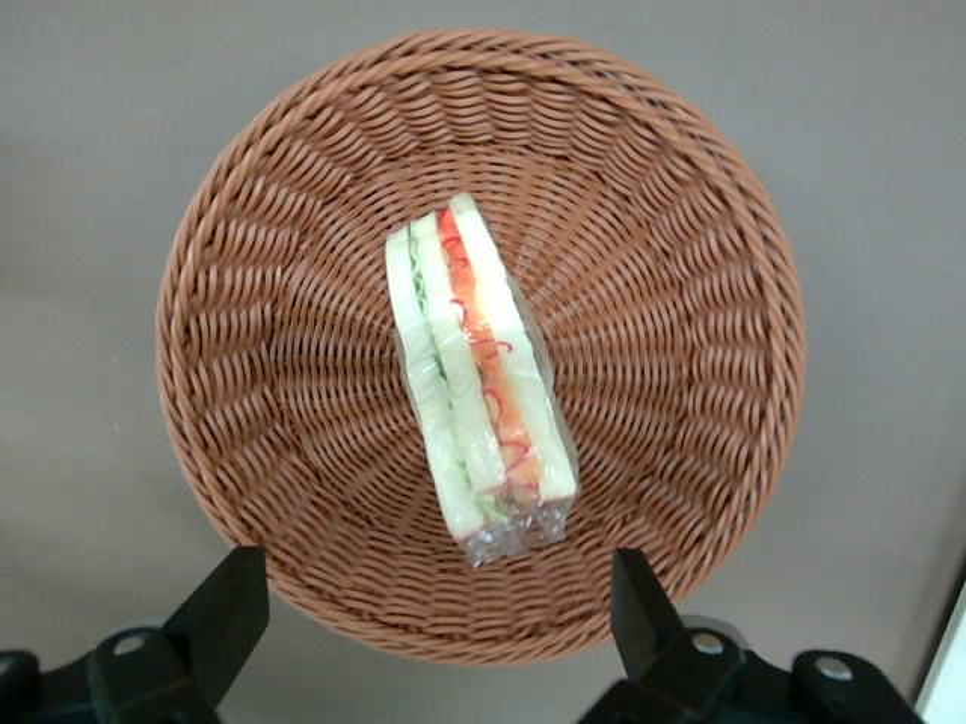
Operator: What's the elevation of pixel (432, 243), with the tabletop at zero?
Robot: 0.052 m.
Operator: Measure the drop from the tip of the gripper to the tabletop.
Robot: 0.164 m.
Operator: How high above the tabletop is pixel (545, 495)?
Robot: 0.128 m.
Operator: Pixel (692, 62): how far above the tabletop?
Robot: 0.000 m.
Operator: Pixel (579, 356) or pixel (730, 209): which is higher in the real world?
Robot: Pixel (730, 209).
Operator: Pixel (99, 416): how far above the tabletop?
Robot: 0.000 m.
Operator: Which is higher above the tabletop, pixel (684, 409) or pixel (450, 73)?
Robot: Pixel (450, 73).
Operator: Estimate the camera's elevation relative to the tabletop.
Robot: 0.314 m.
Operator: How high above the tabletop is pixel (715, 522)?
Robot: 0.055 m.
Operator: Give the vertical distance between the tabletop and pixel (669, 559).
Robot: 0.052 m.
